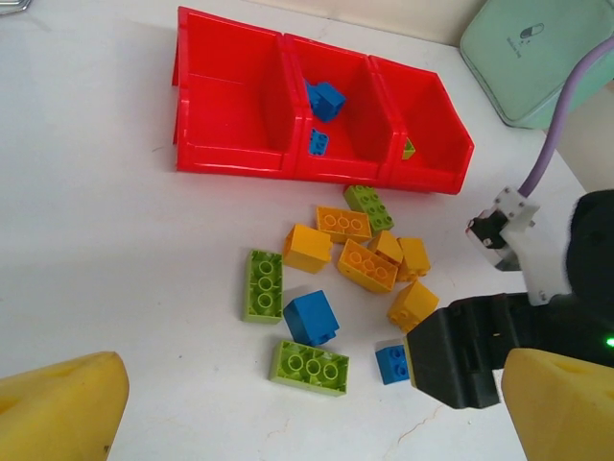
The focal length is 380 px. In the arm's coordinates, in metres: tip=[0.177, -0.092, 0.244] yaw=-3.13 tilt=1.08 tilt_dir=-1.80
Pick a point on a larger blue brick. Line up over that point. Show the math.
Larger blue brick: pixel (311, 317)
Spot straight below the gripper: (190, 440)
Gap right in the image ≈ 0.084 m
Gap up in the image ≈ 0.094 m
Image right, in the arm's axes = (cos(yaw), sin(yaw)) = (cos(-3.13), sin(-3.13)) = (-1.000, -0.012)
Image up, in the arm's axes = (-sin(yaw), cos(yaw)) = (0.012, -1.000)
Move = gap right * image right + gap up * image up = 0.084 * (-1.000, -0.012) + 0.094 * (0.012, -1.000) = (-0.083, -0.095) m
Target = tip + move = (0.177, -0.092) + (-0.083, -0.095) = (0.094, -0.187) m
Distance to move = sqrt((-0.083)^2 + (-0.095)^2) = 0.126 m
Lined up before the move (within 0.02 m)? 0.126 >= 0.02, so no
